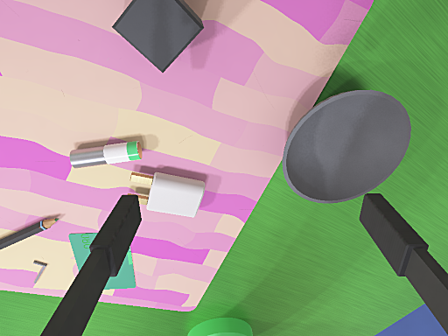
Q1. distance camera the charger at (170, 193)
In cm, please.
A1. approximately 24.1 cm

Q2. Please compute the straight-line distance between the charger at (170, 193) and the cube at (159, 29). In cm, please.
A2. approximately 12.7 cm

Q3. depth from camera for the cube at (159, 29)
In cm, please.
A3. approximately 15.7 cm

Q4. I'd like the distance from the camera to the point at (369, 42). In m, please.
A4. approximately 0.209 m

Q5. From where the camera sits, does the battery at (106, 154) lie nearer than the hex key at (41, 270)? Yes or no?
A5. yes

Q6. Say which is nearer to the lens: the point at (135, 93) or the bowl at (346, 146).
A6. the point at (135, 93)

